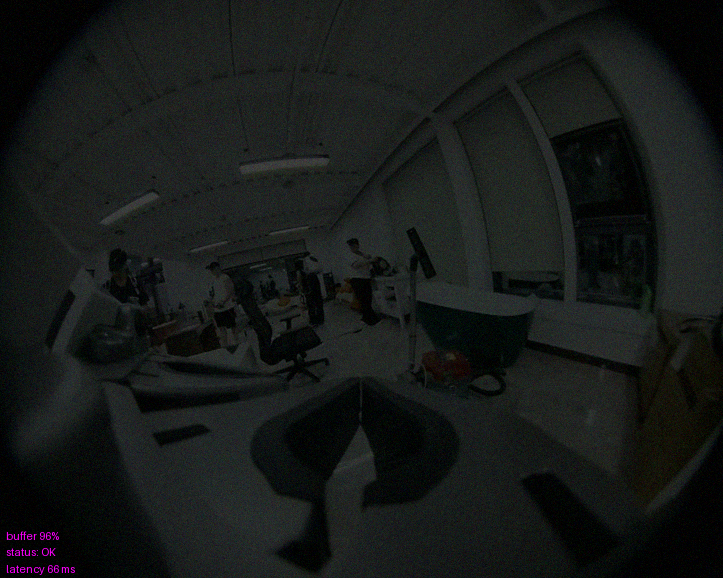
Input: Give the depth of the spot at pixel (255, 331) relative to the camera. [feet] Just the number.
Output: 4.5
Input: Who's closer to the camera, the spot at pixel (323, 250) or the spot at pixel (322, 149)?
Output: spot at pixel (322, 149)
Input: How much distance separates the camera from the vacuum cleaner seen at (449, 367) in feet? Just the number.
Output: 2.7
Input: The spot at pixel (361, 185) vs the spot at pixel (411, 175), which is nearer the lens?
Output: spot at pixel (411, 175)
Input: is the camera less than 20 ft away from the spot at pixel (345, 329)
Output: Yes
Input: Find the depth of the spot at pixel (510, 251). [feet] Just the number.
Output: 4.6
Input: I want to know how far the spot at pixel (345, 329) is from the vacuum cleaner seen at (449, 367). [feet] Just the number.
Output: 7.3
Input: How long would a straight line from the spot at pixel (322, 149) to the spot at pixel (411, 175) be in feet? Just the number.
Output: 4.6
